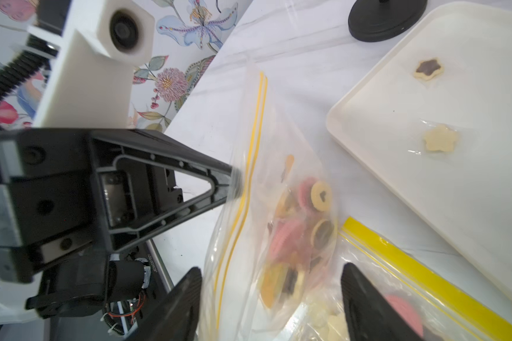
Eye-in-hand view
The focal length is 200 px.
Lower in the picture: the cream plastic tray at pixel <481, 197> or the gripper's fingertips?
The gripper's fingertips.
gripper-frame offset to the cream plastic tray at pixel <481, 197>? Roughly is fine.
Right 21 centimeters, down 2 centimeters and forward 10 centimeters.
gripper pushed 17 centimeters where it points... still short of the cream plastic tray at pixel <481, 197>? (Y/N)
N.
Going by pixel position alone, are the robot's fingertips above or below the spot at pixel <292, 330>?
Above.
